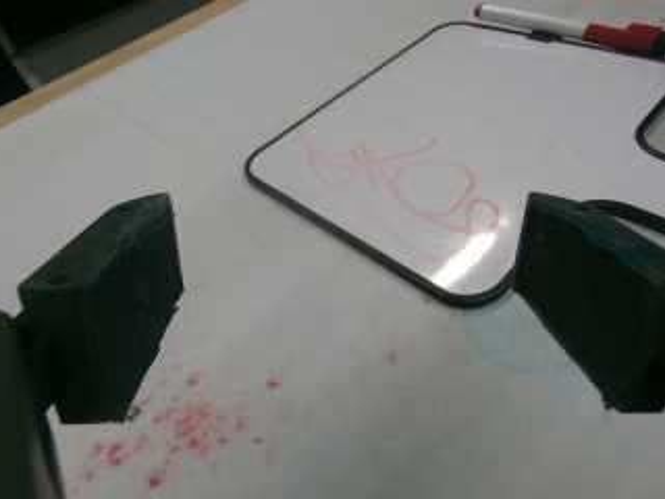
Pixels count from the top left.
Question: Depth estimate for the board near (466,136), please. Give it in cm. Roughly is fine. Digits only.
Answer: 24

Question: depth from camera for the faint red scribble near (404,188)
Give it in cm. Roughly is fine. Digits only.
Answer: 22

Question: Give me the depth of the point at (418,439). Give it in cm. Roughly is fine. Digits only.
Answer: 15

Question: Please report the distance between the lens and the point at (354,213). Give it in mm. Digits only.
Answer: 216

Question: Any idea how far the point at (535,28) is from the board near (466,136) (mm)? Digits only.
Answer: 131

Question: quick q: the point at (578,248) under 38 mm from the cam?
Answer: No

